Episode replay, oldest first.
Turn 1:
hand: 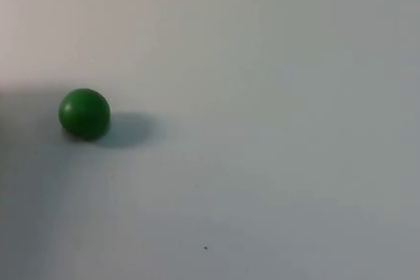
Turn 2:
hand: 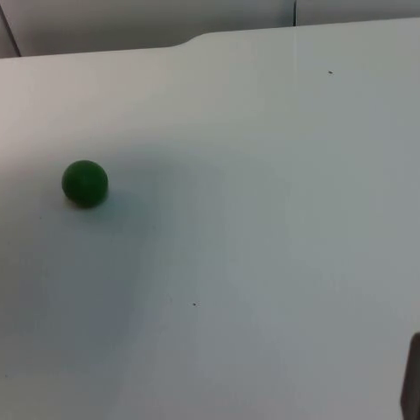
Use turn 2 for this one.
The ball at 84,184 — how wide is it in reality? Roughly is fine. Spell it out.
Forty-two millimetres

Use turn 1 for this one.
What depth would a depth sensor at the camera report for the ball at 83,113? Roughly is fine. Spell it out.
Five hundred three millimetres

